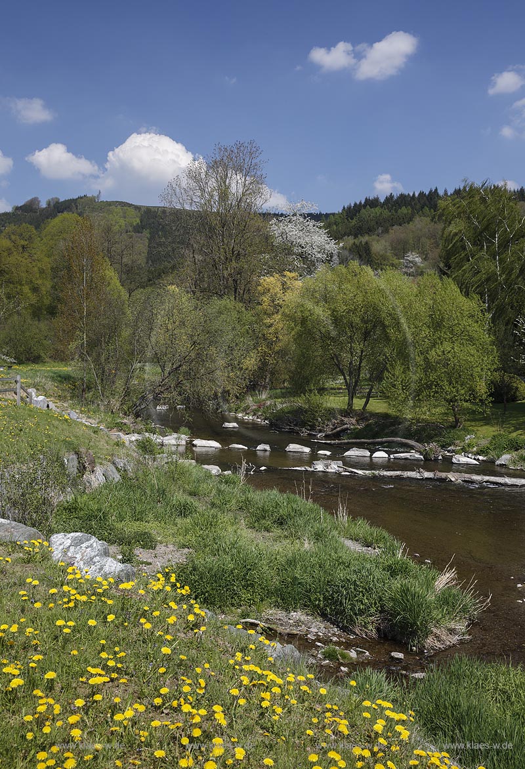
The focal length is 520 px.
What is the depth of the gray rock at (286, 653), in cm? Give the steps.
Edge pixels: (272, 651), (301, 656)
Physical span ≈ 30.5 cm
Span in pixels = √((301 − 272)² + (656 − 651)²) = 29 px
Depth = focal length × physical span ÷ span in pixels = 520 × 30.5 ÷ 29 = 546.9 cm
